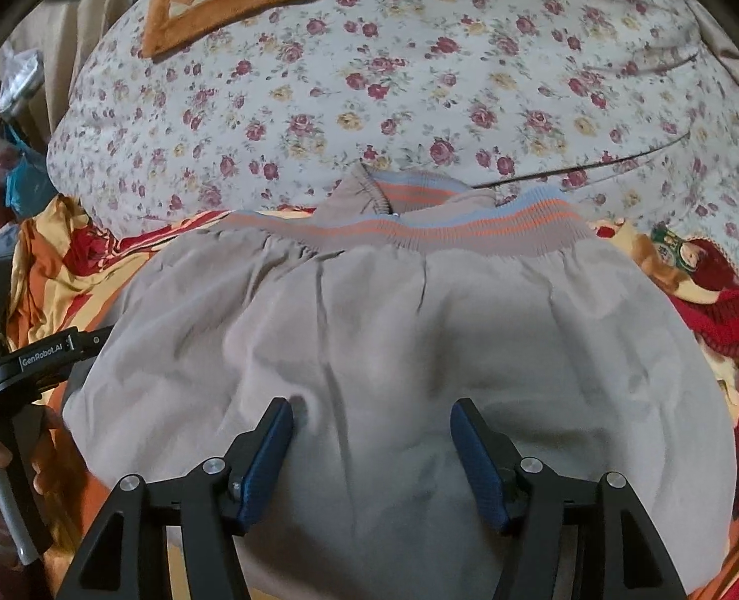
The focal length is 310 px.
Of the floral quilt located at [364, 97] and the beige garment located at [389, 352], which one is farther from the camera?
the floral quilt

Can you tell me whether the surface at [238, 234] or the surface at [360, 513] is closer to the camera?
the surface at [360, 513]

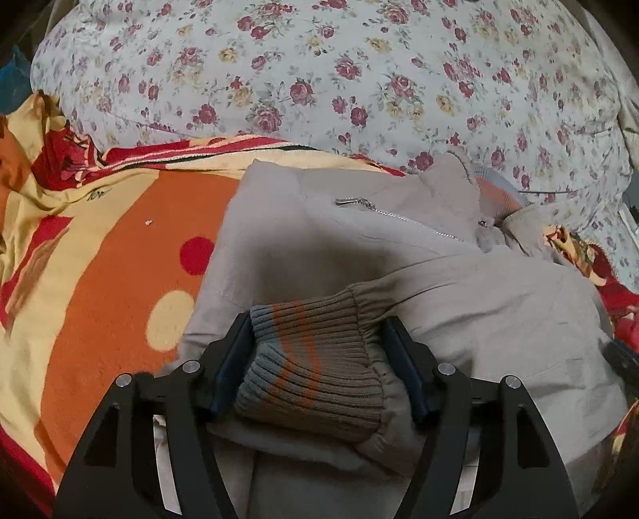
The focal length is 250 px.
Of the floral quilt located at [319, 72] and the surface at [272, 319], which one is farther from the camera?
the floral quilt located at [319, 72]

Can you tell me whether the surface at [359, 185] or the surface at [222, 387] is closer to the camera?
the surface at [222, 387]

